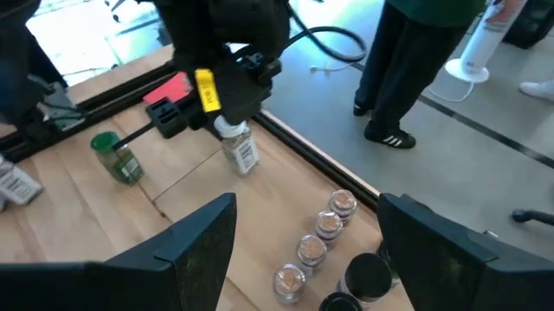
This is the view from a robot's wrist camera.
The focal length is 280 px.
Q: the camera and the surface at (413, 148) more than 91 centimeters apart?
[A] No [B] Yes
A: [B] Yes
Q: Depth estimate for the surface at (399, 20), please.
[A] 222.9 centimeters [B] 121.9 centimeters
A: [B] 121.9 centimeters
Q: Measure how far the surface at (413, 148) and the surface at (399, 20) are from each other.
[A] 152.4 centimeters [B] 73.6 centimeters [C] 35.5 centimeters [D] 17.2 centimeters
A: [B] 73.6 centimeters
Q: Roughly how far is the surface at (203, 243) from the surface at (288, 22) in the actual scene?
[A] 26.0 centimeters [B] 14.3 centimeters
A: [A] 26.0 centimeters
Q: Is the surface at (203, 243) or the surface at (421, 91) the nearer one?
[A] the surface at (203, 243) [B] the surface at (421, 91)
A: [A] the surface at (203, 243)
